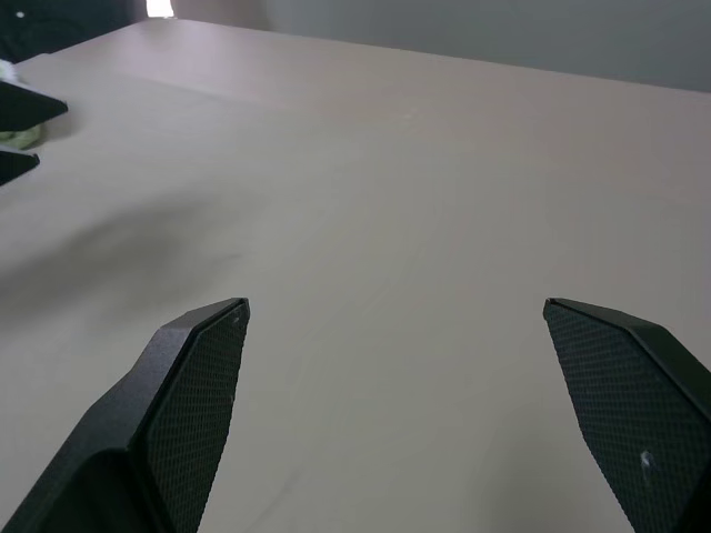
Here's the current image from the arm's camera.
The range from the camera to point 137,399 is 6.2 centimetres.
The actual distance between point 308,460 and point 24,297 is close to 21.3 centimetres.
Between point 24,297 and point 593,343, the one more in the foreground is point 593,343.
